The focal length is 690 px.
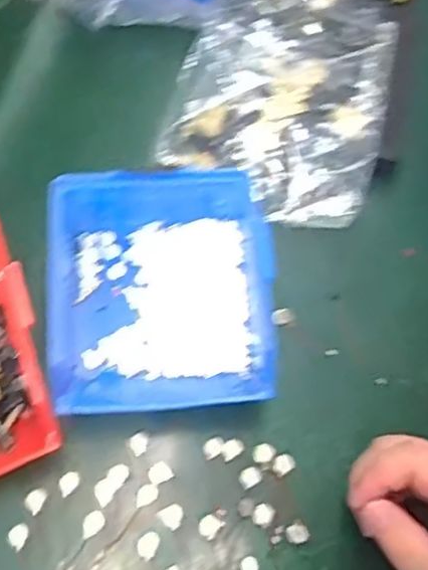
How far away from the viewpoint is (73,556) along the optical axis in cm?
38.7

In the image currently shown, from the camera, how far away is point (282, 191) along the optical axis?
0.473 m

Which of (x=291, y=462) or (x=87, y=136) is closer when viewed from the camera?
(x=291, y=462)

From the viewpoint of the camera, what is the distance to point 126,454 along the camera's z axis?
0.409 m

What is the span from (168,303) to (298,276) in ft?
0.294

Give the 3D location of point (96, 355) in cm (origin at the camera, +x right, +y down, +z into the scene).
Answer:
(-7.2, 4.3, 42.8)

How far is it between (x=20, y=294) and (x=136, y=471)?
122mm

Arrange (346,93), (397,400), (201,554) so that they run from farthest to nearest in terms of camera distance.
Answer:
(346,93) → (397,400) → (201,554)

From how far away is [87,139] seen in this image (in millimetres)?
511

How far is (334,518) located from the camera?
403mm

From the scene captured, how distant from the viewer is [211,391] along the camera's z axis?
40.8 centimetres

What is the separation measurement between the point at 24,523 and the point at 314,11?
16.13 inches

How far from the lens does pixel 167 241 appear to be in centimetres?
45.8

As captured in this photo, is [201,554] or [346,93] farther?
[346,93]

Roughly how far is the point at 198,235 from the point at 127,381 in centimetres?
10.7

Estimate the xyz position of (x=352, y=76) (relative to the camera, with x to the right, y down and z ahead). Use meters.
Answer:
(0.104, -0.156, 0.506)

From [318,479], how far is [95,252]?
19.7 centimetres

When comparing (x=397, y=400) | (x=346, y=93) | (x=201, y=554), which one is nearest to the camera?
(x=201, y=554)

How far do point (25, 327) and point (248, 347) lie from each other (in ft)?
0.453

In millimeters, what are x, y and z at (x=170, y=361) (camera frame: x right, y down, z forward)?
(-27, 46, 431)

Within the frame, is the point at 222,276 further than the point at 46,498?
Yes

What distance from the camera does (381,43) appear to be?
0.512m

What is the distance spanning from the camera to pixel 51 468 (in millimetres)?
403
